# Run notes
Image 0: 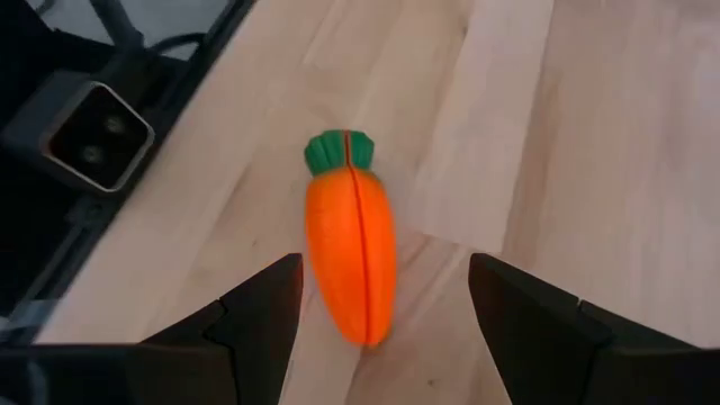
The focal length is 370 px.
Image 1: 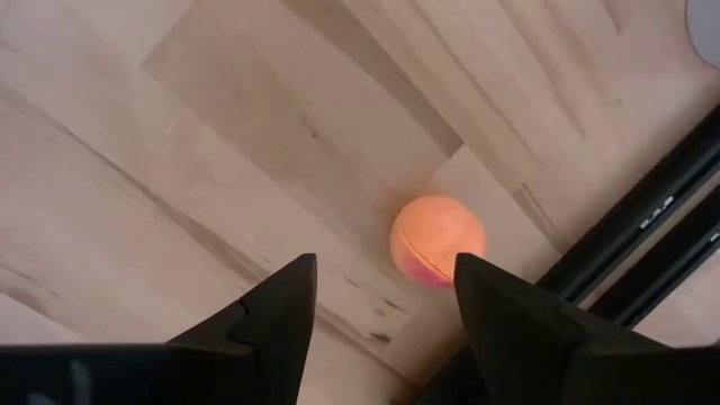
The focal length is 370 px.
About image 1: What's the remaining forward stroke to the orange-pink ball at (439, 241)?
70 millimeters
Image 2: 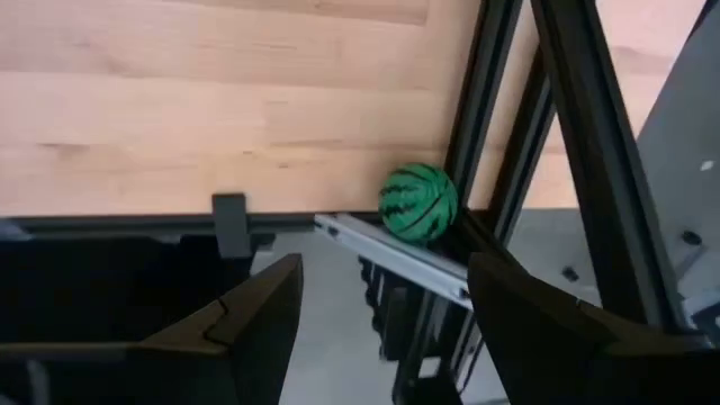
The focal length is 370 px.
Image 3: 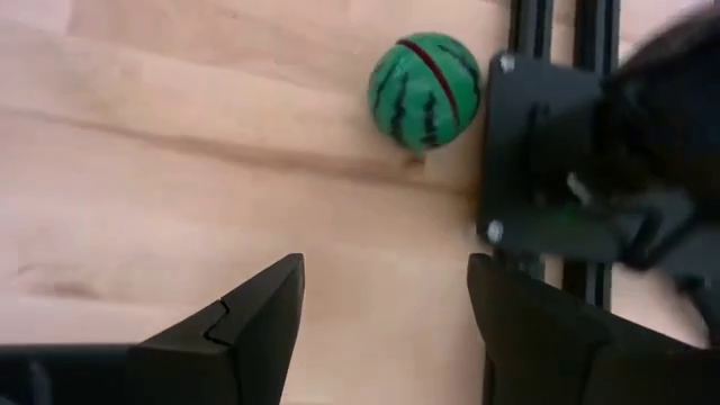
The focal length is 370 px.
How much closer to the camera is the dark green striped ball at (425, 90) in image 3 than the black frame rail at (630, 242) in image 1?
49 millimeters
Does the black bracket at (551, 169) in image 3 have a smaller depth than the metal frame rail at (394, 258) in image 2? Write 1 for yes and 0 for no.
1
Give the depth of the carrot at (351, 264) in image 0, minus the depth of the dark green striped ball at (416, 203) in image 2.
-129 millimeters
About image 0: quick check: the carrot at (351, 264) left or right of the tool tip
left
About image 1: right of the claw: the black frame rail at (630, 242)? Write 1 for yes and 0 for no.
1
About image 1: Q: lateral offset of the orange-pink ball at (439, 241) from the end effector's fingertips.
right 30 millimeters
